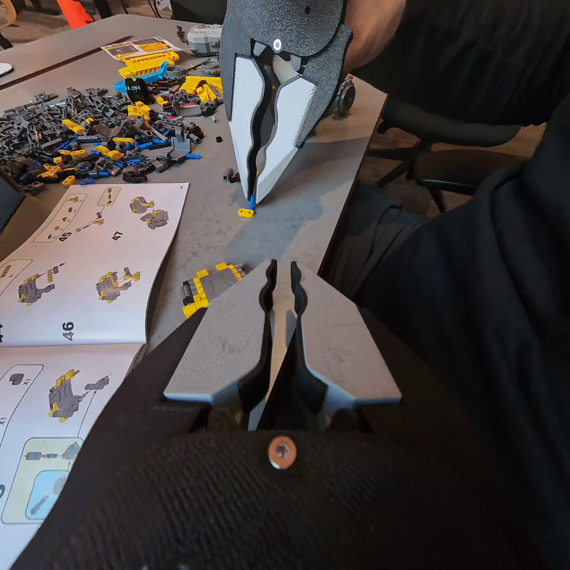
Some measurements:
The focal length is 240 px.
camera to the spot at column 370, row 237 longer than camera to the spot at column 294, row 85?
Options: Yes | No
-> Yes
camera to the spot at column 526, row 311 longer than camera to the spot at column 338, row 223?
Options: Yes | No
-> No
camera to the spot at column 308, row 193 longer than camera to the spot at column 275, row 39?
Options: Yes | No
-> Yes
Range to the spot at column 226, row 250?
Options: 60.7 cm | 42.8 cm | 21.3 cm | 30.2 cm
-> 21.3 cm
